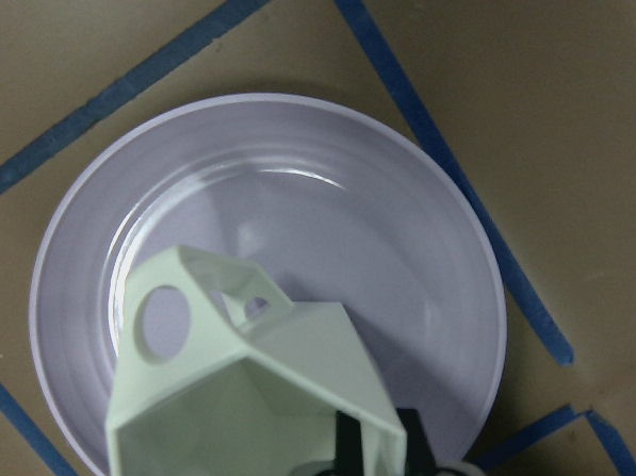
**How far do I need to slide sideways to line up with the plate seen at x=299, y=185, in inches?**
It's 1.3 in left.

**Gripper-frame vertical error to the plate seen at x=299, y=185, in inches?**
Shift 3.3 in up.

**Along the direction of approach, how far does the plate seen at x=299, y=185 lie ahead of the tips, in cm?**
6.6 cm along the approach axis.

